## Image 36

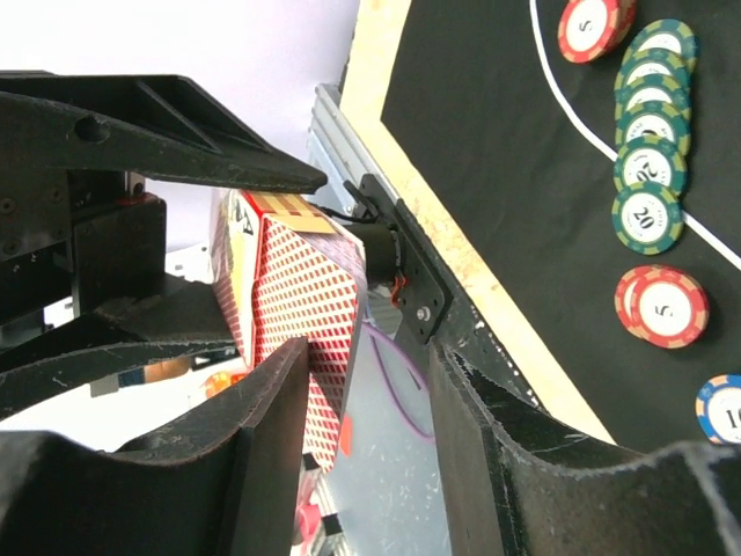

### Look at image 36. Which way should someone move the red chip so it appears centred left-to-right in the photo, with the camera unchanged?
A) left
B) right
A) left

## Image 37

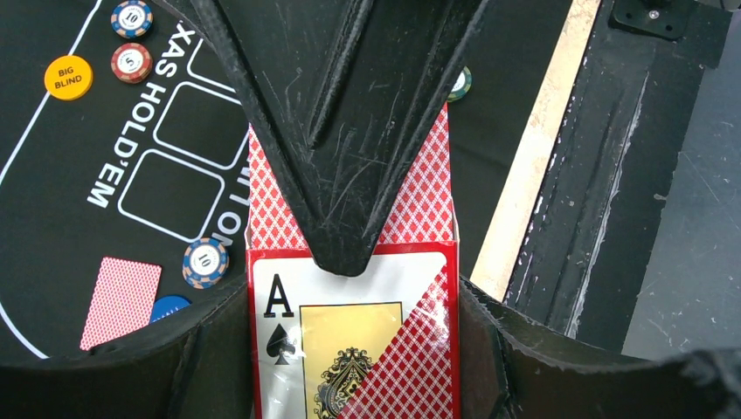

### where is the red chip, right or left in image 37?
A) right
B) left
B) left

